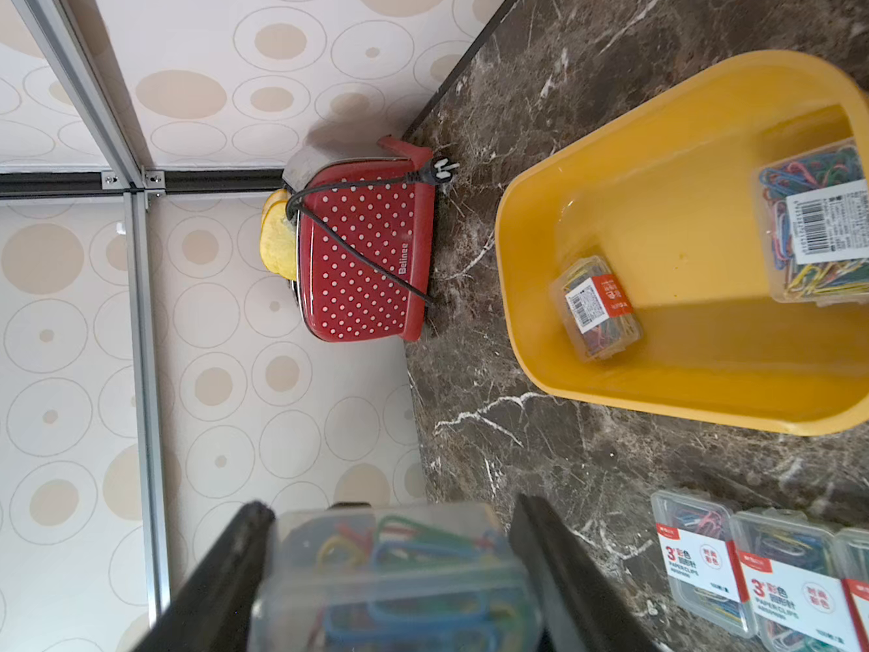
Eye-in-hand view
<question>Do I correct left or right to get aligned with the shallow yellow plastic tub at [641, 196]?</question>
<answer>Right.</answer>
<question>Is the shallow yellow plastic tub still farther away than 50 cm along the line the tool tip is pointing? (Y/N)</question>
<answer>N.</answer>
